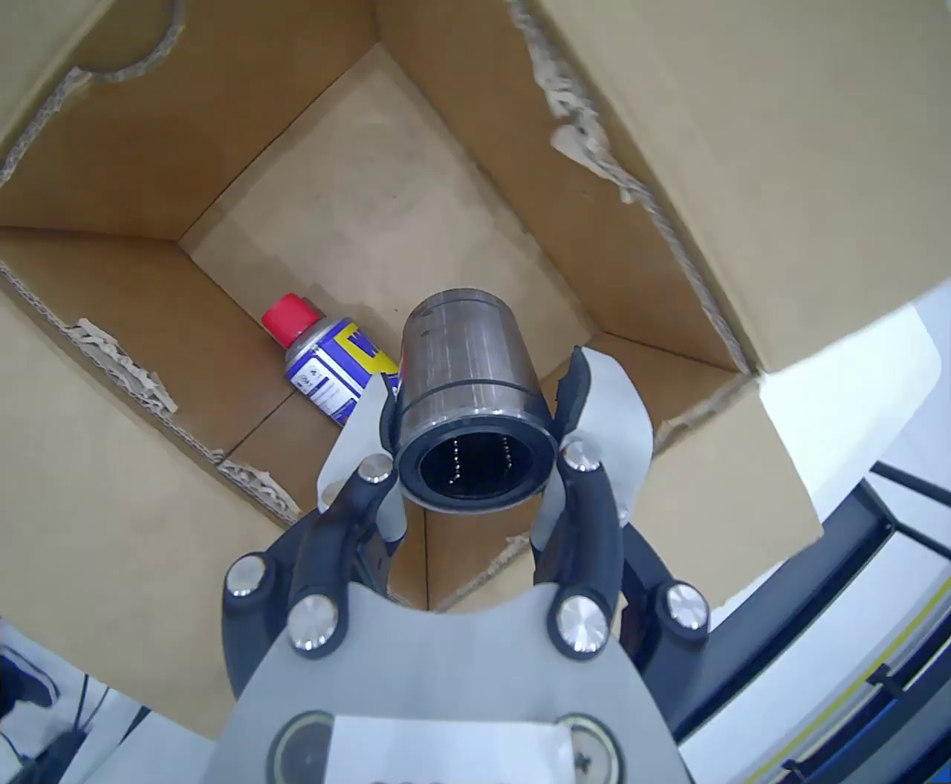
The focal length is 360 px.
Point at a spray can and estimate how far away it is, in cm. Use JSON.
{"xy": [327, 357], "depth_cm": 25.1}
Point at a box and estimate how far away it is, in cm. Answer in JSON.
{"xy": [631, 111], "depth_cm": 12.8}
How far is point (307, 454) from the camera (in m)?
0.23
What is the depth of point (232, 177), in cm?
26.6
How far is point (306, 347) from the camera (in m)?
0.25
